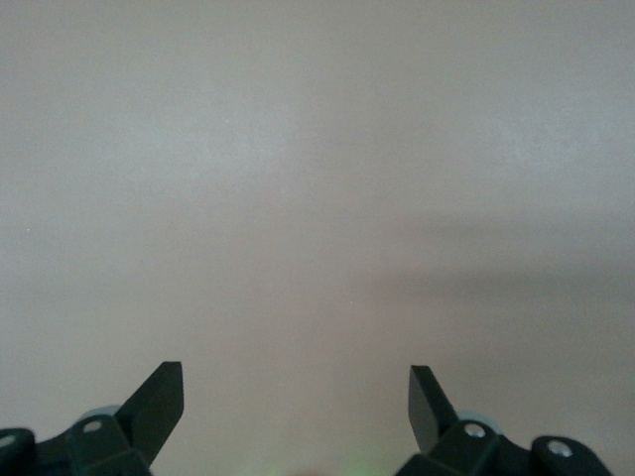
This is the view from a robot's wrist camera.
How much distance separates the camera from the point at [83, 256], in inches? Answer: 24.9 inches from the camera.
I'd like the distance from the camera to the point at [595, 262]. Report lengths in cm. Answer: Close to 59.4 centimeters.
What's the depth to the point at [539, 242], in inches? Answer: I'd say 23.4 inches.
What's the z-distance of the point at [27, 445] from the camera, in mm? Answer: Looks like 99 millimeters.
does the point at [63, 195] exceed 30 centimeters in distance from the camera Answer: Yes.
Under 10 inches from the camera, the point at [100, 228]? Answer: No.
